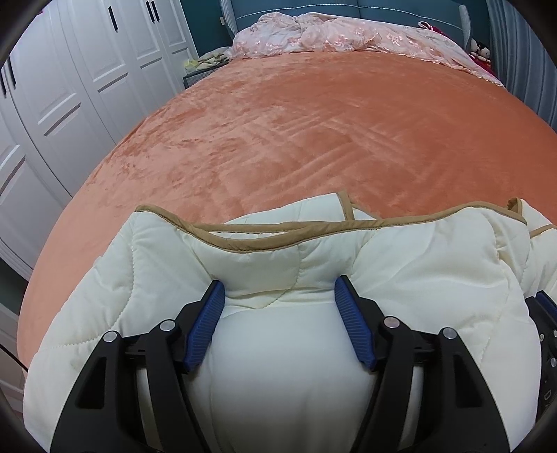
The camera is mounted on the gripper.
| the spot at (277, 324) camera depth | 10.1 centimetres |
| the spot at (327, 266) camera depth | 11.8 centimetres |
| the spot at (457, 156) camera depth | 17.7 centimetres |
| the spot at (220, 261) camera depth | 12.1 centimetres |
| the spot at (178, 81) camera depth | 132.0 centimetres |
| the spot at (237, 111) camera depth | 33.5 centimetres |
